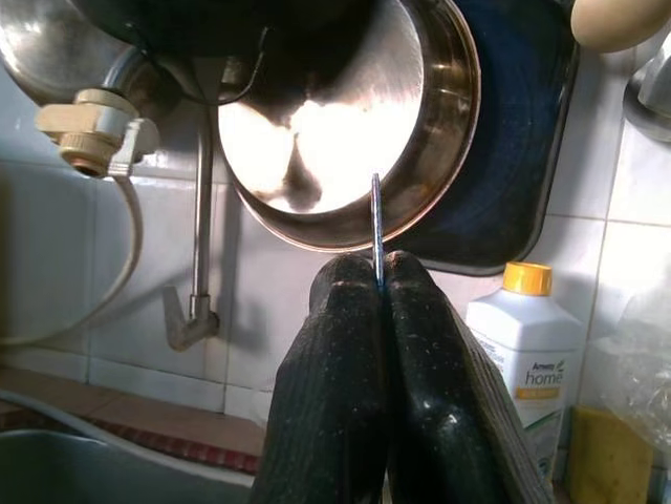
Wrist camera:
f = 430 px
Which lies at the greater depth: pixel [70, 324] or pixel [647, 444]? Pixel [70, 324]
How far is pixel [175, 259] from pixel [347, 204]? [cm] 25 cm
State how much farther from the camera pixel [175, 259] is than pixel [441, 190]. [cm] 14 cm
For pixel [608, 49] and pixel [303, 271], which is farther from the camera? Pixel [303, 271]
